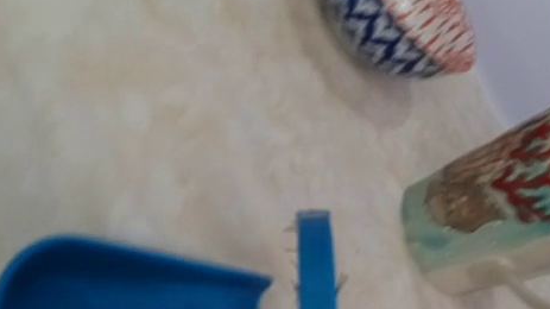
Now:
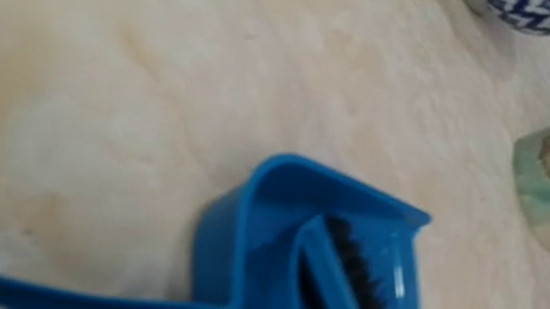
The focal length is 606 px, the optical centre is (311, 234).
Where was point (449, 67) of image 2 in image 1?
[317, 122]
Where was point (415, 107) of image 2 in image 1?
[267, 169]
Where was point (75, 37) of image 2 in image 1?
out of view
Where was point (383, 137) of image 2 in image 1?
[221, 203]
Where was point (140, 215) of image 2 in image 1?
out of view
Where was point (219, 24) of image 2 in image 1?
[24, 116]
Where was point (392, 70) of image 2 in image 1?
[239, 135]
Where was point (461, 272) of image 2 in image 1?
out of view
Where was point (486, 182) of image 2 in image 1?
[361, 234]
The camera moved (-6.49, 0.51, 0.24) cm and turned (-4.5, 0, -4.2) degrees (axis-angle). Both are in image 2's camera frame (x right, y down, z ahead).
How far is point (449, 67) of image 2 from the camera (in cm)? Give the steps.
In image 1: (317, 122)
Lens distortion: too large to triangulate
Depth ≈ 31.1 cm
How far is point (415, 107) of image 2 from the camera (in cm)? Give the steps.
In image 1: (267, 169)
Lens distortion: small
Without the rotation = (267, 169) rotated by (4.5, 0, 4.2) degrees = (273, 117)
Disparity in x = 273 - 415 = -142 px
Pixels from centre = 273 - 311 = -38 px
Depth = (focal length * move right - pixels from centre * move ahead) / disparity = (606 * (-6.49) - (-38) * 0.24) / (-142) = (-3932.94 - (-9.12)) / (-142) = -3923.82 / (-142) = 27.6 cm
